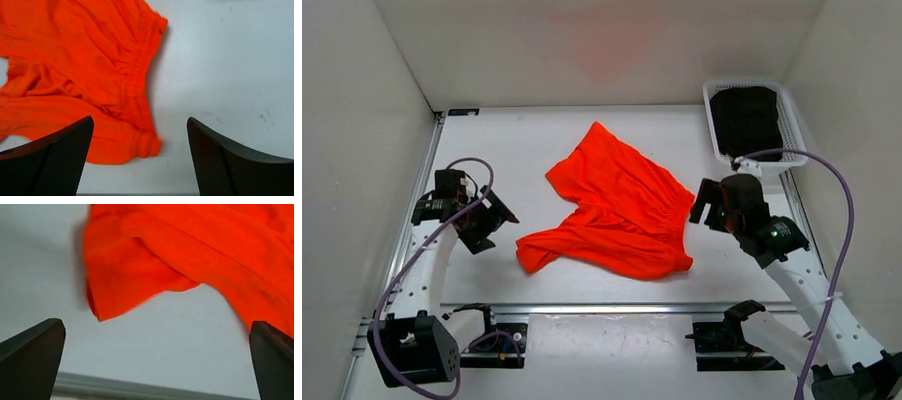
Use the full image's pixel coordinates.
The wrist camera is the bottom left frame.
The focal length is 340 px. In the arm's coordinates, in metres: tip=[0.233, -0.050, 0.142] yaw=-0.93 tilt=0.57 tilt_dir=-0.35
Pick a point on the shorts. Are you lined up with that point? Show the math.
Shorts: pixel (278, 243)
Where the gripper would land: (79, 219)
Gap right in the picture ≈ 0.187 m
Gap up in the picture ≈ -0.056 m
Picture right, in the arm's axes = (cos(yaw), sin(yaw)) = (cos(-0.93), sin(-0.93)) = (0.598, -0.802)
Picture up, in the arm's axes = (-sin(yaw), cos(yaw)) = (0.802, 0.598)
Move = gap right × picture right + gap up × picture up = 0.187 × (0.598, -0.802) + (-0.056) × (0.802, 0.598) = (0.067, -0.183) m
New position = tip + move = (0.233, -0.050) + (0.067, -0.183) = (0.300, -0.233) m
Distance to move = √(0.067² + (-0.183)²) = 0.195 m
Lined up (within 0.02 m)? 0.195 ≥ 0.02, so no
